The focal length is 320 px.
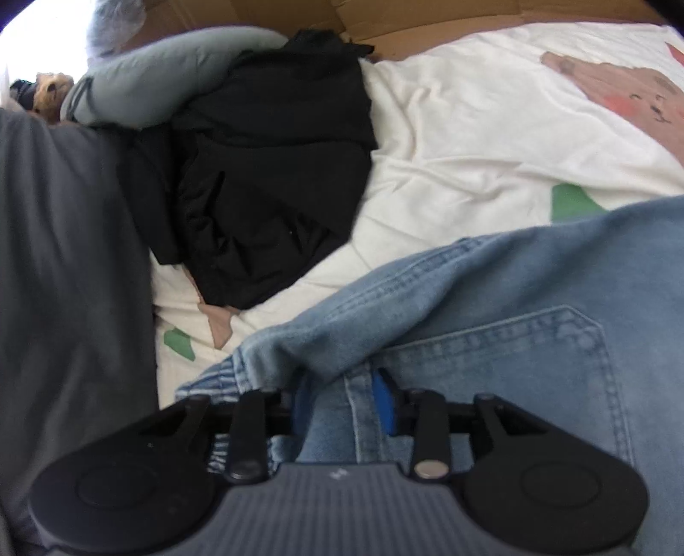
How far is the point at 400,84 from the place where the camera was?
0.278 meters

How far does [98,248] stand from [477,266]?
322mm

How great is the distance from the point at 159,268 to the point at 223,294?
3.83 inches

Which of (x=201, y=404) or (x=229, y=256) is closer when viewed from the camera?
(x=201, y=404)

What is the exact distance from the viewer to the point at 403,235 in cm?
23.3

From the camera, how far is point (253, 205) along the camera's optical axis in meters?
0.273

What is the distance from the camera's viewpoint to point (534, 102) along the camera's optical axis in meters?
0.223

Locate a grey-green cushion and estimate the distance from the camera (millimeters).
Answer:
(163, 73), 220 millimeters

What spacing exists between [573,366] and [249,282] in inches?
10.28

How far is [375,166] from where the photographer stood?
0.254m

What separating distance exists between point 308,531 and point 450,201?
23.4 centimetres

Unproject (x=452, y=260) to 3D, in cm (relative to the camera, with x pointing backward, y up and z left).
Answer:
(-15.5, 2.1, -5.8)

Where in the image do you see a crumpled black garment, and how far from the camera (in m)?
[265, 171], 0.259 m

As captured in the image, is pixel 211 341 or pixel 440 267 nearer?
pixel 440 267

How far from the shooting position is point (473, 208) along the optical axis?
0.721 ft

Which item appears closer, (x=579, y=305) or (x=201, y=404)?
(x=201, y=404)

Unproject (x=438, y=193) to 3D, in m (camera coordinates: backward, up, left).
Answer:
(-0.230, 0.083, -0.078)

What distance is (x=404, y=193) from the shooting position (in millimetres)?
239

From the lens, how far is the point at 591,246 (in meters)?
0.149
